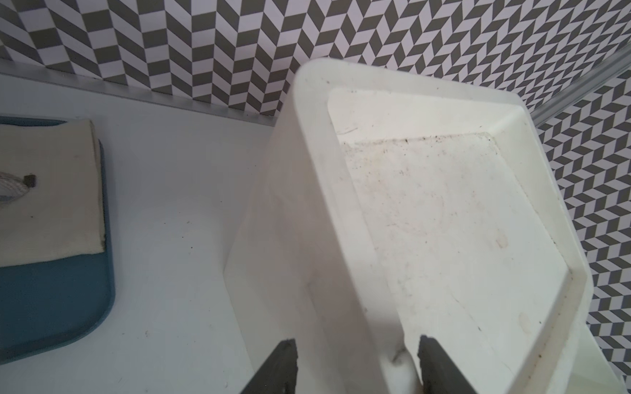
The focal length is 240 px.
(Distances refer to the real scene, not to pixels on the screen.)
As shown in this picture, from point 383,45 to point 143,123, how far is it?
1.257ft

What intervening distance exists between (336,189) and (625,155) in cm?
75.8

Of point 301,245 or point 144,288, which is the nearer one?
point 301,245

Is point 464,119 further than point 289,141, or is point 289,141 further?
point 464,119

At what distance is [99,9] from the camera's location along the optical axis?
32.1 cm

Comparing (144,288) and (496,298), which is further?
(144,288)

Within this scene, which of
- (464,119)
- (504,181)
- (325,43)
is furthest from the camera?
(325,43)

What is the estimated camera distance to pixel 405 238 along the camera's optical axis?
14.4 centimetres

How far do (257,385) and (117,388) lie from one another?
0.271 metres

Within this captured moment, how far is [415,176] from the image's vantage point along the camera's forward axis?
6.55 inches

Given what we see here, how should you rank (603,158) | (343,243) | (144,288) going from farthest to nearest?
(603,158) → (144,288) → (343,243)

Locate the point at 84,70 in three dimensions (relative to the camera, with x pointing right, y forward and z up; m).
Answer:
(-0.304, 0.374, 0.157)

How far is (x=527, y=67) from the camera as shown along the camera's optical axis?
1.562 feet

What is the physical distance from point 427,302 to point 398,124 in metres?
0.105

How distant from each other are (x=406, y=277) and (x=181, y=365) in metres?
0.264

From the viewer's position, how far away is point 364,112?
13.1cm

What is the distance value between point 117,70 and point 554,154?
2.984ft

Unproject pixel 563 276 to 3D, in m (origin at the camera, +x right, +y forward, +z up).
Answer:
(0.242, 0.204, -0.072)

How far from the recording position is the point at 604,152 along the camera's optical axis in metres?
0.476

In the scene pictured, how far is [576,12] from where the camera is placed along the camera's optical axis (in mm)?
379

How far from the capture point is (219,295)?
309mm

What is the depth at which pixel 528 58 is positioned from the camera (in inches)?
17.84

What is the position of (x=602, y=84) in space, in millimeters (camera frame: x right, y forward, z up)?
(657, 481, 247)
